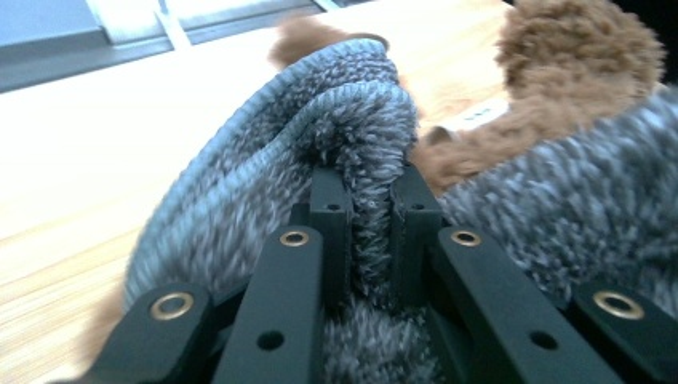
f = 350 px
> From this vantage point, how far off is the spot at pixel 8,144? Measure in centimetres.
27.0
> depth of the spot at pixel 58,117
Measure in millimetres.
292
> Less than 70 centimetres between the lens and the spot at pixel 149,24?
No
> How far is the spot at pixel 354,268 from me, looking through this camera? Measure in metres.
0.094
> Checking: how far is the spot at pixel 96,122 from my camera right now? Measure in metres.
0.292
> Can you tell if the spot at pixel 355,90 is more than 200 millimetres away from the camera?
No
